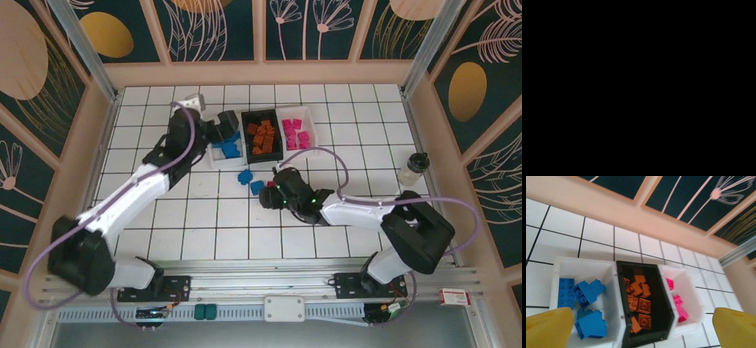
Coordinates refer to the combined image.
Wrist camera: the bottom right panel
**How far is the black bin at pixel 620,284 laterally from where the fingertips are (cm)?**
4.4 centimetres left

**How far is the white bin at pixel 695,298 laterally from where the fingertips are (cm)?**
15.3 centimetres right

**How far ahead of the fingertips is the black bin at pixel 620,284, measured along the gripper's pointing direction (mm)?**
~175 millimetres

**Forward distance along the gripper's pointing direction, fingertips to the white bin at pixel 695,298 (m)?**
~0.249 metres

